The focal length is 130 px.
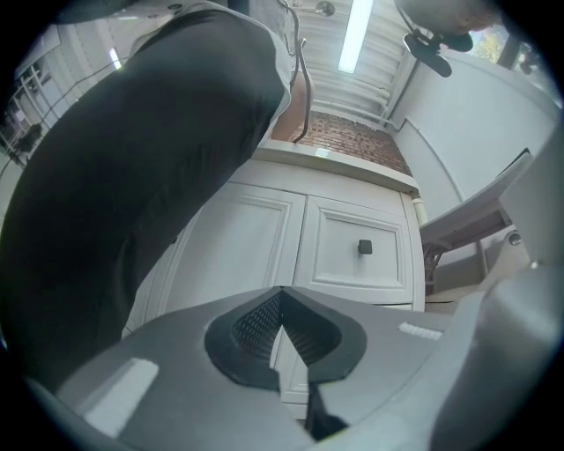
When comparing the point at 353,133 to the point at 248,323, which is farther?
the point at 353,133

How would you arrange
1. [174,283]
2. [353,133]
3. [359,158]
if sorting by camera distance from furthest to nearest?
[353,133], [359,158], [174,283]

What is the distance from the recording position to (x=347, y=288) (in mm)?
227

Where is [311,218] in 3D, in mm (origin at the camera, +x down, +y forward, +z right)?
(-15, 286, 64)

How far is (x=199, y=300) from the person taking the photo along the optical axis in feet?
0.692

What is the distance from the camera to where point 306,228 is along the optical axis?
0.905 feet

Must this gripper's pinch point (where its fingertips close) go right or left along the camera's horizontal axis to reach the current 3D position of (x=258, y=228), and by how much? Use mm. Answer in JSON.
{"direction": "left", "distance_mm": 57}

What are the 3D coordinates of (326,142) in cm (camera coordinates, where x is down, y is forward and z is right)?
(-80.6, 113.8, 43.1)

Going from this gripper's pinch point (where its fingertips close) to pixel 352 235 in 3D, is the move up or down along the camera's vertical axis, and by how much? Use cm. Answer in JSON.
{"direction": "up", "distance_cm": 2.9}

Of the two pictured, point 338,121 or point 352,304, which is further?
point 338,121

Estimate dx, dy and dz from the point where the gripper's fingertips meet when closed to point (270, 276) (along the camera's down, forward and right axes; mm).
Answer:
(43, 127, -30)

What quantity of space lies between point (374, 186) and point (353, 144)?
119.0cm

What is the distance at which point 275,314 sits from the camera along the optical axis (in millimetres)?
94

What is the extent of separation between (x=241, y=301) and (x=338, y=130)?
1.742m

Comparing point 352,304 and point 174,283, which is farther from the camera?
point 174,283

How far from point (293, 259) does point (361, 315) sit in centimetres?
19.4

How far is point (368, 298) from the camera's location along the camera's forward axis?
0.713 feet

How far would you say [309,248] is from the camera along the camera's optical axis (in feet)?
0.851

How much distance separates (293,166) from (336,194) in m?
0.136

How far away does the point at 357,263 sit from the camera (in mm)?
250

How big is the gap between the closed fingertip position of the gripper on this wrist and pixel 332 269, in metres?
0.167

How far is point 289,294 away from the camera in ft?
0.296

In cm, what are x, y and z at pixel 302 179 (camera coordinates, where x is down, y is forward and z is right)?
(-11.8, 33.1, 5.3)

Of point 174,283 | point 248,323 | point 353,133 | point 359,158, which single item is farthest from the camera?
point 353,133

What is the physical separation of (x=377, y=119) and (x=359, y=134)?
2.043ft

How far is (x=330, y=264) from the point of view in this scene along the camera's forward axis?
249 mm

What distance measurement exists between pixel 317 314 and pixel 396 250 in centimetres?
32.3
